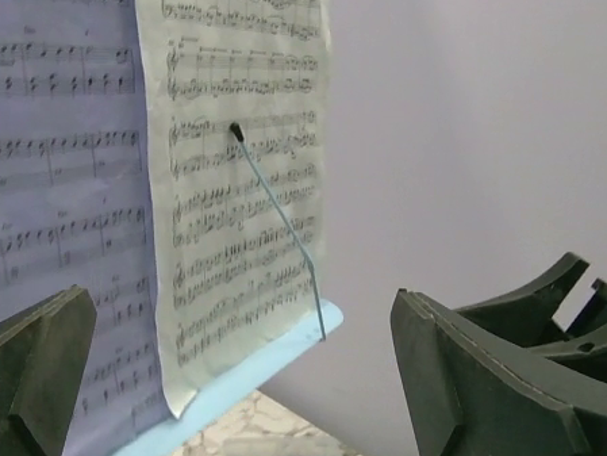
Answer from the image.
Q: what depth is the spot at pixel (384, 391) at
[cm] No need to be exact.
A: 96 centimeters from the camera.
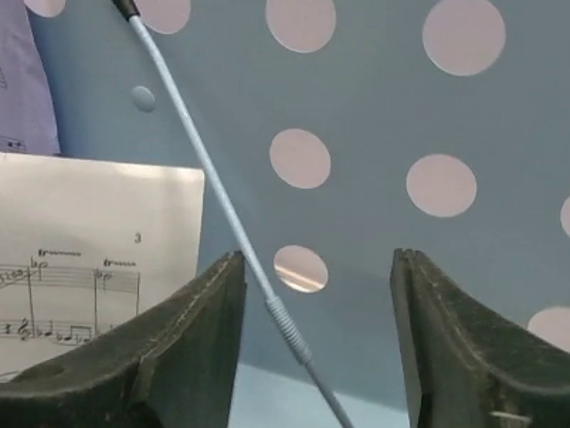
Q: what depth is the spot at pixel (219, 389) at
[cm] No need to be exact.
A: 12 centimeters from the camera.
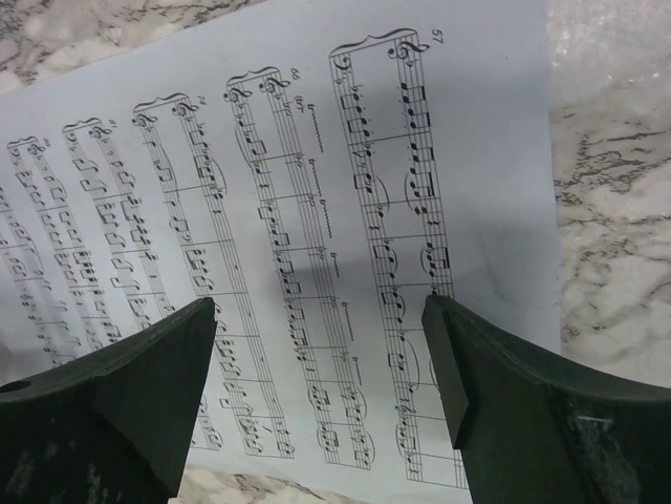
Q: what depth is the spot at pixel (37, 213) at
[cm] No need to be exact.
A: 21 centimeters from the camera.
